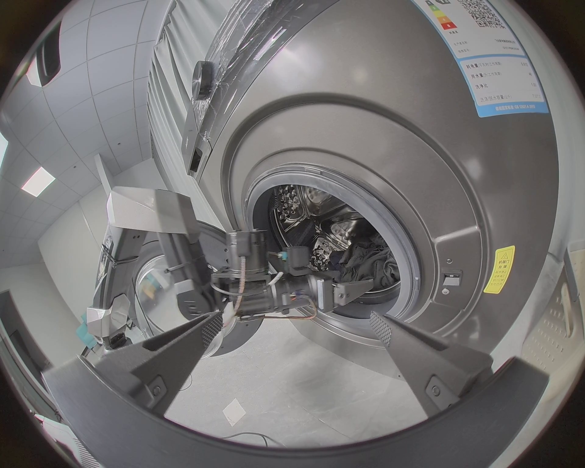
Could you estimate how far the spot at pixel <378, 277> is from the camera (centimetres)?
In camera coordinates, the spot at pixel <378, 277> has a depth of 30.6 cm.
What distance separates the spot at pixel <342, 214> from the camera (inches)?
The depth of the spot at pixel <342, 214> is 21.3 in.
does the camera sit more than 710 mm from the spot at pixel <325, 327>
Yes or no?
No.
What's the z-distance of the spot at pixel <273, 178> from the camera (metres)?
Relative to the camera, the spot at pixel <273, 178> sits at a depth of 0.199 m.
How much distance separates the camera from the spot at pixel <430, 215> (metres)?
The spot at pixel <430, 215> is at a depth of 0.107 m.
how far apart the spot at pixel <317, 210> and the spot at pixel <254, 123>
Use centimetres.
As the crow flies, the spot at pixel <317, 210> to the spot at pixel <254, 123> is 44.7 cm.
